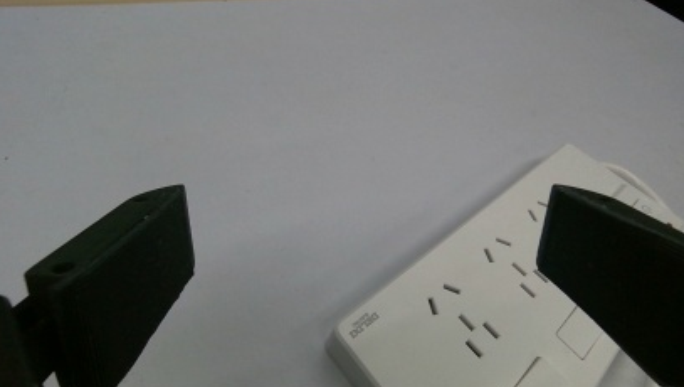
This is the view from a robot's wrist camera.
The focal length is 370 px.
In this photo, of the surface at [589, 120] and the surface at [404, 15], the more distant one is the surface at [404, 15].
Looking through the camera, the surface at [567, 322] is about 0.166 m away.
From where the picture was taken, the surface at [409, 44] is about 0.350 m away.
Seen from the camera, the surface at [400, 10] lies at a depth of 0.389 m.
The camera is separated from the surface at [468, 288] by 0.170 m.
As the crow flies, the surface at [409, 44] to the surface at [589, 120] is 0.174 m.
